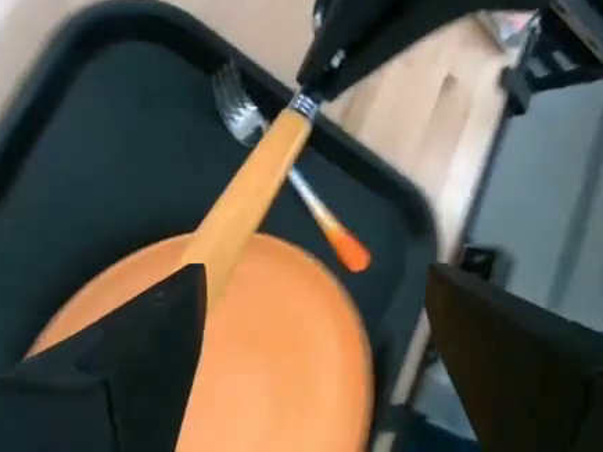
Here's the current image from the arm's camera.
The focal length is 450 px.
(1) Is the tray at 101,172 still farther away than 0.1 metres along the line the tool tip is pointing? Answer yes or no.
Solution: yes
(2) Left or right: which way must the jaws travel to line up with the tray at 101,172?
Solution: left
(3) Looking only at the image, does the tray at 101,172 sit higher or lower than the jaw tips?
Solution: higher
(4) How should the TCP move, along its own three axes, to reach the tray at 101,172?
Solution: 0.120 metres left, 0.021 metres down, 0.177 metres forward
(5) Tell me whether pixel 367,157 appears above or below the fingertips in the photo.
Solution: above
